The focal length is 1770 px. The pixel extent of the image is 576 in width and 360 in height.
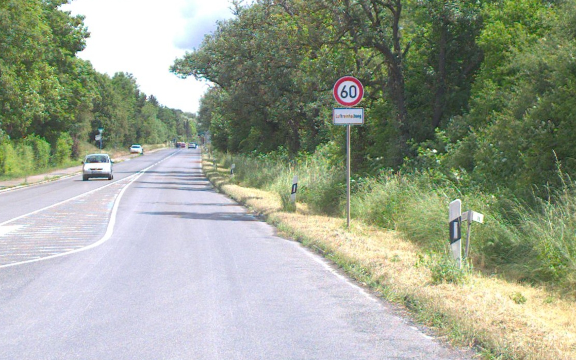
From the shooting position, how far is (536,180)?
29407 millimetres

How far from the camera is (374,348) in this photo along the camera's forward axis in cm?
1435

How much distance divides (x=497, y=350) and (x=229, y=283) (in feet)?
25.6

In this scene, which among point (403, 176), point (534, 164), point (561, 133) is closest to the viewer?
point (561, 133)

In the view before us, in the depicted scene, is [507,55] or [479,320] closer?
[479,320]

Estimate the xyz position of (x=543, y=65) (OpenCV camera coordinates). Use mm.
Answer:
(4933, -2188, 34263)

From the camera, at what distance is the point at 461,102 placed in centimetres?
4542

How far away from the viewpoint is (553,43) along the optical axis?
37690 millimetres

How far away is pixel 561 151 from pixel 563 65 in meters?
4.46

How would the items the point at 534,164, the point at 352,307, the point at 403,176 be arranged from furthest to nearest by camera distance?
the point at 403,176 > the point at 534,164 > the point at 352,307

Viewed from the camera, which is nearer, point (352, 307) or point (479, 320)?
point (479, 320)

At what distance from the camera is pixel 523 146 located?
32.1m

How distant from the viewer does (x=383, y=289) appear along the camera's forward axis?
67.8ft

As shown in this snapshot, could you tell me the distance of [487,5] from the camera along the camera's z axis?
45263 millimetres

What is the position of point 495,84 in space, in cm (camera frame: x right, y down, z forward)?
(448, -204, 3825)

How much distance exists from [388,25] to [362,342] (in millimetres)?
32039

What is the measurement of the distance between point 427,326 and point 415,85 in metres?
29.3

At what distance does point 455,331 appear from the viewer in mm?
15533

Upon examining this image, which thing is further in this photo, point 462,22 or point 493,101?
point 462,22

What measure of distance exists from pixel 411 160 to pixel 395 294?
25.3m

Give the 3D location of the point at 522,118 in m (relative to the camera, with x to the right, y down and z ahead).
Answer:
(4.24, -1.11, 32.06)

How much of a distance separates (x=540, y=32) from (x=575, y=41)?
6.42m

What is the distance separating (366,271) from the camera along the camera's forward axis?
23.1m
